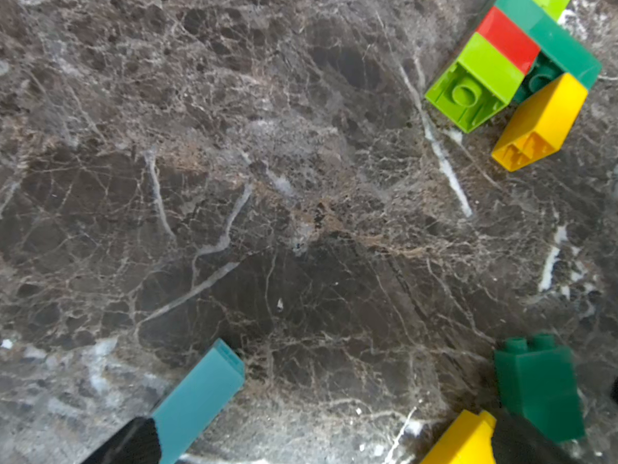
TCP vertical move in camera frame for the yellow brick at pixel (543, 118) - Up
lateral correction for the yellow brick at pixel (543, 118) - Right
left/right shift for the blue brick at pixel (210, 385) - 0.037 m left
sensor-to-yellow brick at pixel (543, 118) distance - 0.164 m
